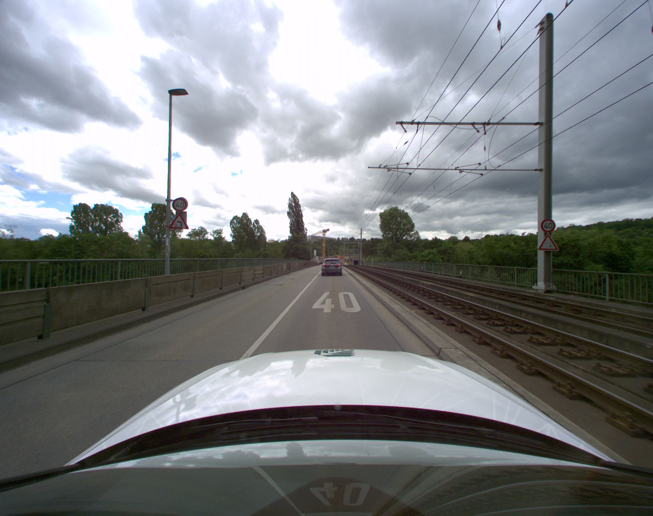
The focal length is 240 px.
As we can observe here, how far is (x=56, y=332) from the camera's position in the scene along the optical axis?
4.22 m

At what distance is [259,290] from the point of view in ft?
37.1

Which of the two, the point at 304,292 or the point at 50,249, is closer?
the point at 304,292

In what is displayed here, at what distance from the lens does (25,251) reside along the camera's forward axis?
74.6m

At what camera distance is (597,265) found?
69270 mm

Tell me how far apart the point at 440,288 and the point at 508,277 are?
16.3 feet

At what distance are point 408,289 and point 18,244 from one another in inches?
4698

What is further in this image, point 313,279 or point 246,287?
point 313,279

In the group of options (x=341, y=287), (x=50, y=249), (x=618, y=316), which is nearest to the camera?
(x=618, y=316)

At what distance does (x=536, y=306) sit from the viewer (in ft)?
23.6

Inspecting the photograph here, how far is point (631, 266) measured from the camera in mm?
72325

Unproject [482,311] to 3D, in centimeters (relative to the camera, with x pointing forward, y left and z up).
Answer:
(685, -423, -151)

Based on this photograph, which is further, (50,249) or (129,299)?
(50,249)

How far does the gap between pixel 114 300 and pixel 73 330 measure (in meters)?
0.95

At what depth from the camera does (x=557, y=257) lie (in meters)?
76.0

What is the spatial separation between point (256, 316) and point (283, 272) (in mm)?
16233

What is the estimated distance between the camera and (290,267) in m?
27.5

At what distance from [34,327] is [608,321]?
12.3 m

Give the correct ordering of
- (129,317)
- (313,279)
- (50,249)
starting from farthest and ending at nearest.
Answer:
(50,249)
(313,279)
(129,317)

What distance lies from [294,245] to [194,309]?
71710mm

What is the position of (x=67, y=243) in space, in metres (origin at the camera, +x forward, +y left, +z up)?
(75.61, 81.60, 3.98)

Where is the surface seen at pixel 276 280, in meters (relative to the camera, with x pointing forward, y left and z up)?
(16.58, 3.68, -1.60)

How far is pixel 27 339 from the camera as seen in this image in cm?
388
